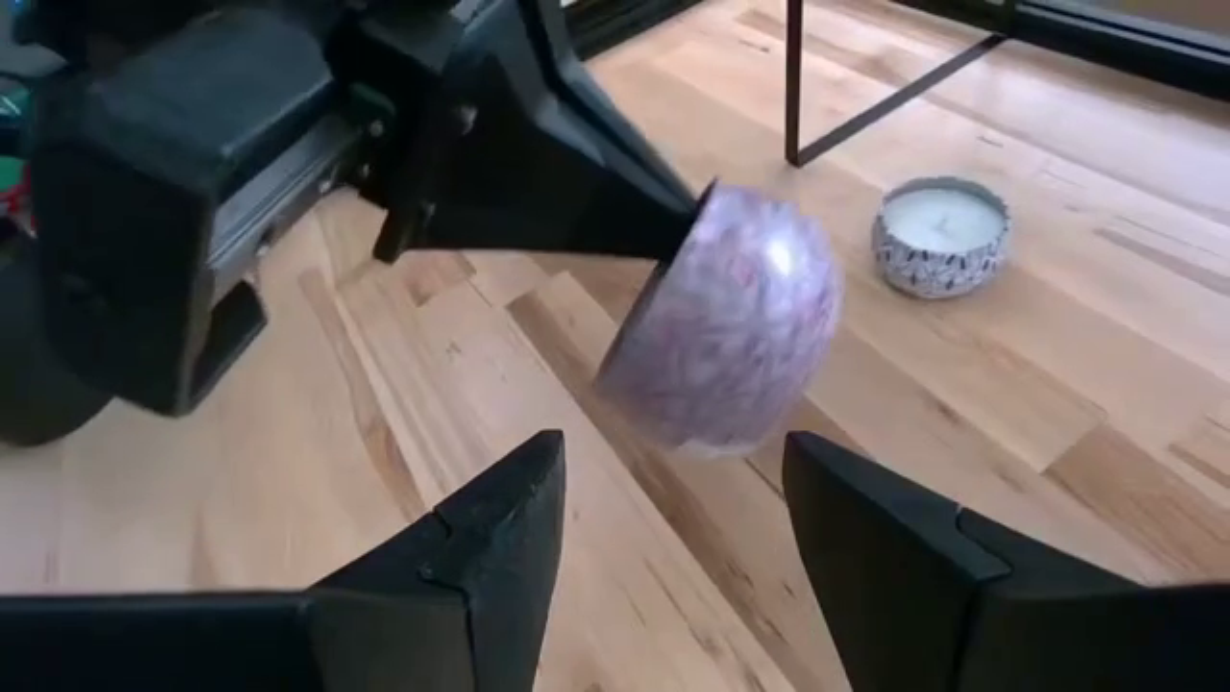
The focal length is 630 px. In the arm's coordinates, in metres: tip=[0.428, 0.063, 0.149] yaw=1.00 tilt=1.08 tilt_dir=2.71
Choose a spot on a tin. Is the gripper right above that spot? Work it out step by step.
Tin: pixel (721, 318)
Where the gripper would land: (773, 672)
Offset right in the image: about 0.009 m, after correcting for the viewing angle (in raw pixels, the point is left of the landing spot)
Offset up in the image: about 0.023 m
Image right, in the arm's axes = (cos(yaw), sin(yaw)) = (cos(1.00), sin(1.00)) = (0.540, 0.841)
Image up, in the arm's axes = (-sin(yaw), cos(yaw)) = (-0.841, 0.540)
Move = offset right * image right + offset up * image up = 0.009 * (0.540, 0.841) + 0.023 * (-0.841, 0.540) = (-0.014, 0.020) m
Target = tip + move = (0.428, 0.063) + (-0.014, 0.020) = (0.414, 0.083) m
Distance to move = sqrt((-0.014)^2 + 0.020^2) = 0.024 m
Lined up (within 0.02 m)? 0.024 >= 0.02, so no
